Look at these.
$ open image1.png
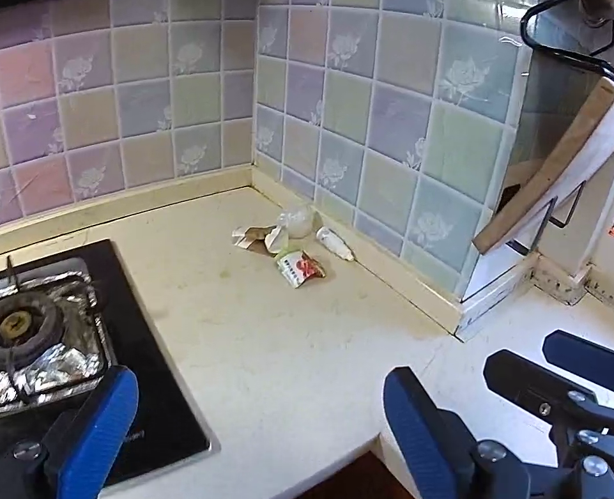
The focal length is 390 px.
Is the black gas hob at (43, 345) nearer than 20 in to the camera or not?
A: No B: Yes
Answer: B
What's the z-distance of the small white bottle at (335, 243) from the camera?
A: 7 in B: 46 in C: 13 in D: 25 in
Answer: D
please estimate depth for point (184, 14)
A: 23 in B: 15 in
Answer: A
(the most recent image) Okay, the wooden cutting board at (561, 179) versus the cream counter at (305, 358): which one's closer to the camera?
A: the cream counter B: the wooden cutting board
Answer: B
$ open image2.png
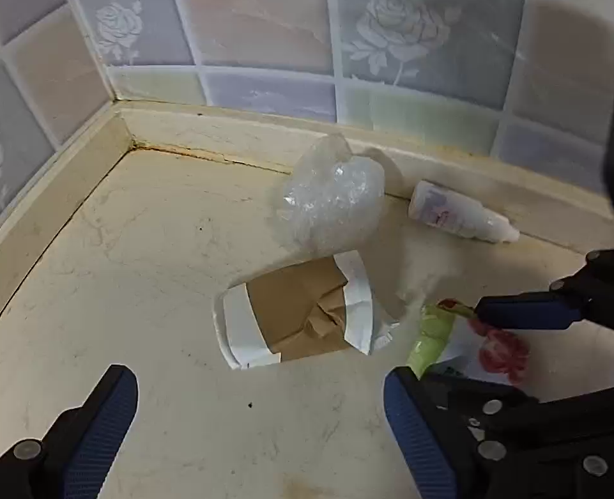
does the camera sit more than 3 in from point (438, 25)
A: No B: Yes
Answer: B
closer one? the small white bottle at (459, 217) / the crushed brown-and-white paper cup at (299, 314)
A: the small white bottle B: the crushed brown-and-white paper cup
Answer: B
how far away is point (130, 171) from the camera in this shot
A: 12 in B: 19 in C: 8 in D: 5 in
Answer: A
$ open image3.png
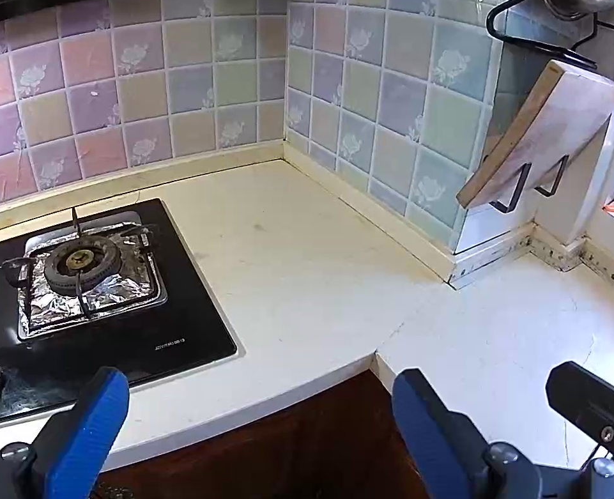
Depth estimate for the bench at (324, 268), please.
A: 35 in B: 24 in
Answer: B
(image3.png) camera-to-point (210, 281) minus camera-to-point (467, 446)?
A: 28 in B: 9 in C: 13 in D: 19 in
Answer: D
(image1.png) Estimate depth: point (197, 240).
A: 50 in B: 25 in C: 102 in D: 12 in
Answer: B
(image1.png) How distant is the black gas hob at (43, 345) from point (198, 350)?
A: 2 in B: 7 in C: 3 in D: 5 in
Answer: B
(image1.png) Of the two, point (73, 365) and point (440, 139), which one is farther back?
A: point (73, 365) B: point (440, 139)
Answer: B
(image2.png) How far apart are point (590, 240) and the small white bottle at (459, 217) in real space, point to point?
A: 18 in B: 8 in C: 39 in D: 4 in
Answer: D
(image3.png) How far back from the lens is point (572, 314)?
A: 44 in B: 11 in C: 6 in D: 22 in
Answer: D
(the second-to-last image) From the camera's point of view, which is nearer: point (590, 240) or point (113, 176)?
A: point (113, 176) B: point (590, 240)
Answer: B
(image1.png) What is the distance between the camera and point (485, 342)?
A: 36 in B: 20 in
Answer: B
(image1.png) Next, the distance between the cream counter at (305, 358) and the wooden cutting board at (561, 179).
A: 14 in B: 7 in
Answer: A
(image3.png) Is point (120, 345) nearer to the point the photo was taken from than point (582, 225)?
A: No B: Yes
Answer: B
